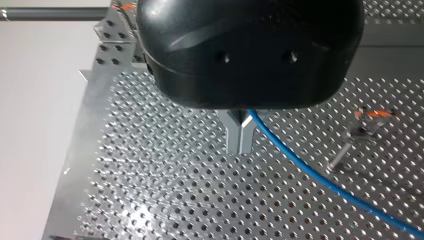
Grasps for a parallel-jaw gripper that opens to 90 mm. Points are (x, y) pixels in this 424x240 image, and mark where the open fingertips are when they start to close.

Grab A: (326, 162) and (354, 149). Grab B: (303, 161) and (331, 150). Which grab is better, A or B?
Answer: A

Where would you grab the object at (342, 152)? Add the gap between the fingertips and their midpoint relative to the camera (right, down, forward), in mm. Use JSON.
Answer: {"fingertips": [[333, 145], [346, 167]], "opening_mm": 33, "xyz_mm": [167, 36, 409]}

